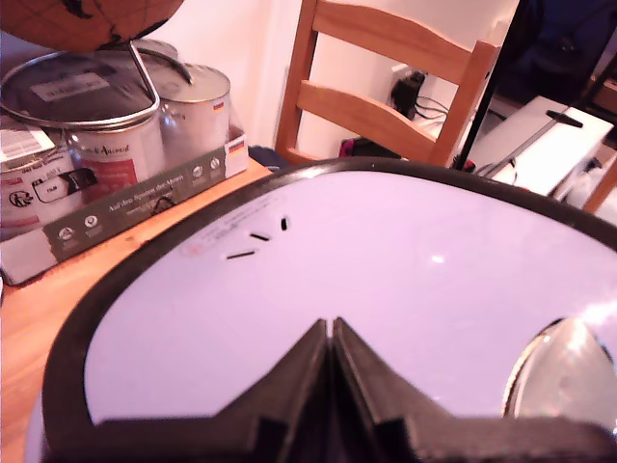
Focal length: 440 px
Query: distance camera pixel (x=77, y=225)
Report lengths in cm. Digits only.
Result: 45.2
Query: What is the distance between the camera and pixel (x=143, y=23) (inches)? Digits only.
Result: 15.8
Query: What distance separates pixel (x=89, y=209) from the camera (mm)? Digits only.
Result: 456
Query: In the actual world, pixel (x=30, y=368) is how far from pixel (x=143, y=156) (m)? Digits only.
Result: 0.235
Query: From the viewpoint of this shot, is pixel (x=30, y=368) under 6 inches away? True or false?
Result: False.
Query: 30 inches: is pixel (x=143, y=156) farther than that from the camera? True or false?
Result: False.
